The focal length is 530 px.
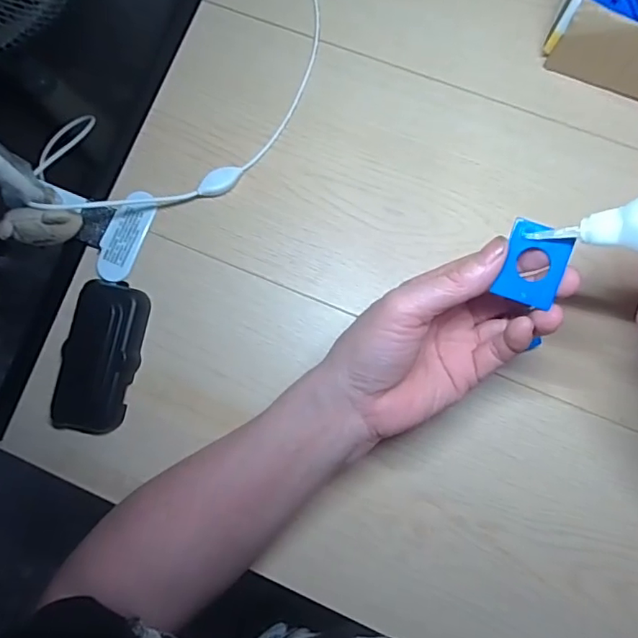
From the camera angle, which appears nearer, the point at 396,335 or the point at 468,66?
the point at 396,335

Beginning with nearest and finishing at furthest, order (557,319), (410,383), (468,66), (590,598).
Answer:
1. (557,319)
2. (410,383)
3. (590,598)
4. (468,66)

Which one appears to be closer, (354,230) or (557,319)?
(557,319)

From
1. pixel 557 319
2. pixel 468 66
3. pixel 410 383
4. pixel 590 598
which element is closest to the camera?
pixel 557 319

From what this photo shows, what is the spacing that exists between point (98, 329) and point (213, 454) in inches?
5.15

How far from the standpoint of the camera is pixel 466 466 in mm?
371

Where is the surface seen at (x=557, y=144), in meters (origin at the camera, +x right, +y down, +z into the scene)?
(0.180, -0.131, 0.397)

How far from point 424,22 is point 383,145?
10.9 cm

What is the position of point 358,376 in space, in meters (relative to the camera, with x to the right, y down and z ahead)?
(0.022, 0.032, 0.294)

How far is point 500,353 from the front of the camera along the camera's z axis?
304 mm

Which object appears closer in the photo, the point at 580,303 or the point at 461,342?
the point at 461,342

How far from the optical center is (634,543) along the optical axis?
1.162 feet

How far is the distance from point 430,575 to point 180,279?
0.916 feet

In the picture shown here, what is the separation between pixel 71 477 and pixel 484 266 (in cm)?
32.8

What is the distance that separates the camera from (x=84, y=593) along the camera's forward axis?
31.3cm

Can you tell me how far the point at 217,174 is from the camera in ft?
1.32

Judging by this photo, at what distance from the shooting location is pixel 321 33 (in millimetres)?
424

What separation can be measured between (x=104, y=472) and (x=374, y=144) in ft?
1.05

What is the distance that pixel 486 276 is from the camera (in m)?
0.27

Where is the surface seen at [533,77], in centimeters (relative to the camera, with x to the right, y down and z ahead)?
(16.5, -18.6, 40.6)

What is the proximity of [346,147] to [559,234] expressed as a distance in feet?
0.65

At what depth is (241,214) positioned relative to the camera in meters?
0.41

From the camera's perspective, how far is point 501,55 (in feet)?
1.35
